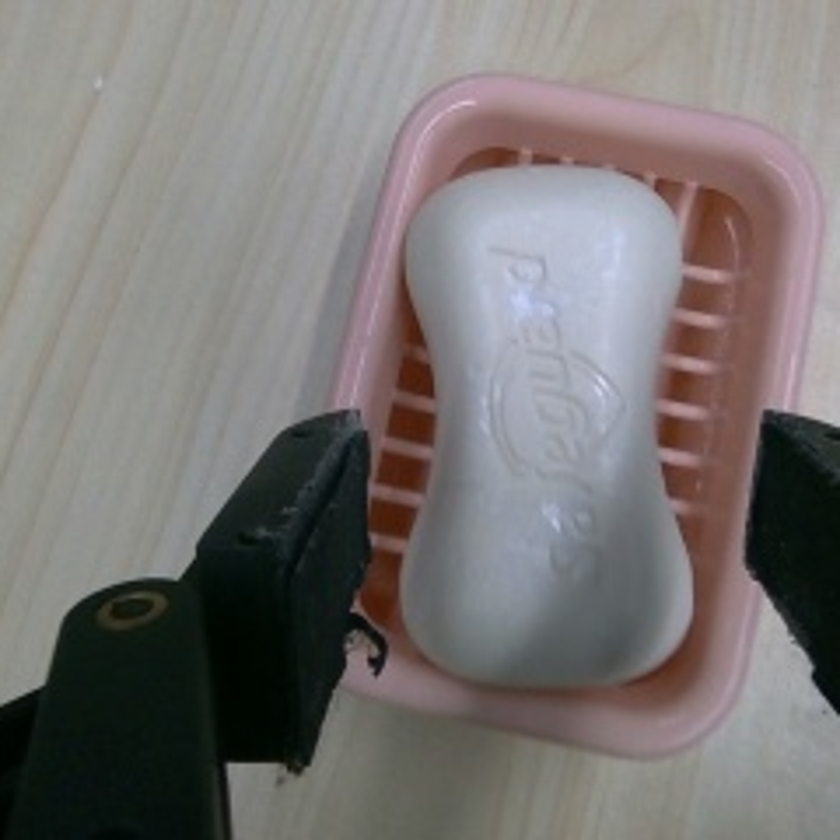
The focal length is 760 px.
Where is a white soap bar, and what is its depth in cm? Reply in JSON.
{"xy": [547, 435], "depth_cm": 12.4}
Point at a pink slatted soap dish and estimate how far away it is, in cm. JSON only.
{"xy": [782, 225], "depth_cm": 14.5}
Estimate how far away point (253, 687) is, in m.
0.072
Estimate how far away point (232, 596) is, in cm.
7.0
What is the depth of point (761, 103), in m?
0.181
